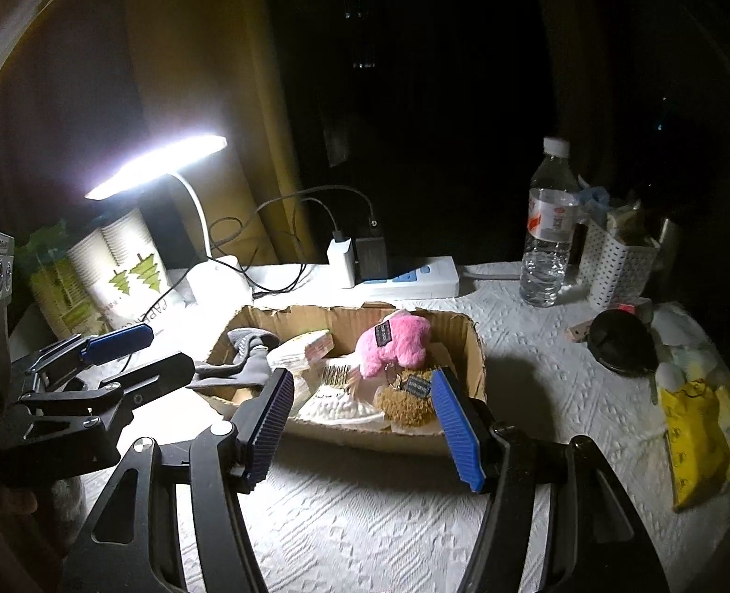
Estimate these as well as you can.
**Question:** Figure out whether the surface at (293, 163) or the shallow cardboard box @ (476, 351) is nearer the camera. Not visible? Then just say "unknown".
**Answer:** shallow cardboard box @ (476, 351)

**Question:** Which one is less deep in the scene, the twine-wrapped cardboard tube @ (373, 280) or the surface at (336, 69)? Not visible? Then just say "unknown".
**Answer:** unknown

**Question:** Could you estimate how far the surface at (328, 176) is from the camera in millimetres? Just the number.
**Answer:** 575

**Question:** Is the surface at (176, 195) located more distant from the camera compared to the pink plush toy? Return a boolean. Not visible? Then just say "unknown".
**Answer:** true

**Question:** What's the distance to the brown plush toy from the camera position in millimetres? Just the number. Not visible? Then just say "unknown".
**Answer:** 225

